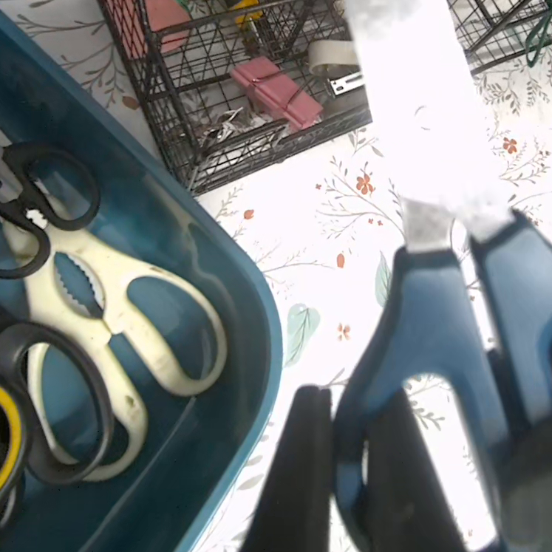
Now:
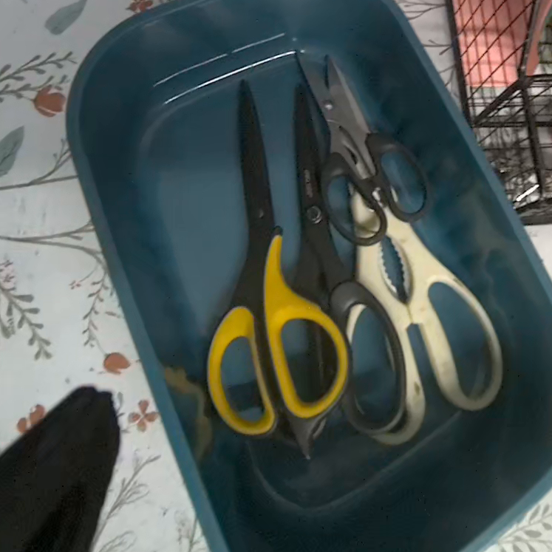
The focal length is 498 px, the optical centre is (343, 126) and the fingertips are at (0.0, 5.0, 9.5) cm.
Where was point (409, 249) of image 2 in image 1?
[91, 257]
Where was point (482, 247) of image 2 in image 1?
[178, 222]
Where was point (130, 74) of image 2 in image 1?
out of view
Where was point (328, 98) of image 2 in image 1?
out of view
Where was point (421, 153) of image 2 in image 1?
[79, 147]
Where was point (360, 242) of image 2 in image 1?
[22, 273]
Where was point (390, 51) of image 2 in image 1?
out of view
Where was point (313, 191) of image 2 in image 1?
out of view
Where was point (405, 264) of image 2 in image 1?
[91, 275]
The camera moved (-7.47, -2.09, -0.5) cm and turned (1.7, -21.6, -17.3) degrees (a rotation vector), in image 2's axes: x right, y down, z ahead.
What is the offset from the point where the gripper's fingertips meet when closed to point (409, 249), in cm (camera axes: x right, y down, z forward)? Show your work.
In image 1: (91, 257)
Lens distortion: small
With the camera's turn undone = (91, 257) rotated by (-1.7, 21.6, 17.3) degrees = (269, 211)
Parallax in x = 269 - 409 = -140 px
Pixels from centre = 269 - 343 = -74 px
Depth = (focal length * move right - pixels from centre * move ahead) / parallax = (498 * (-7.47) - (-74) * (-0.5)) / (-140) = (-3720.06 - 37) / (-140) = -3757.06 / (-140) = 26.8 cm
Right of the camera ~ 3.6 cm
Down from the camera ~ 6.2 cm
From the fingertips = (right, down, depth) - fingertips = (3.6, 6.2, 26.8) - (0.0, 5.0, 9.5) = (3.6, 1.2, 17.3) cm
If I closed now, would that point be between the fingertips? no
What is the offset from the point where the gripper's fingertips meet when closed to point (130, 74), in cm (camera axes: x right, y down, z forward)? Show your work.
In image 1: out of view, so can't triangulate
Depth ~ 24.8 cm
Right of the camera = (x - centre x) * depth / focal length = (130 - 343) * 24.8 / 498 = -10.6 cm
Down from the camera = (y - centre y) * depth / focal length = (74 - 126) * 24.8 / 498 = -2.6 cm
From the fingertips = (right, down, depth) - fingertips = (-10.6, -2.6, 24.8) - (0.0, 5.0, 9.5) = (-10.6, -7.6, 15.3) cm
If I closed now, would that point be between the fingertips? no
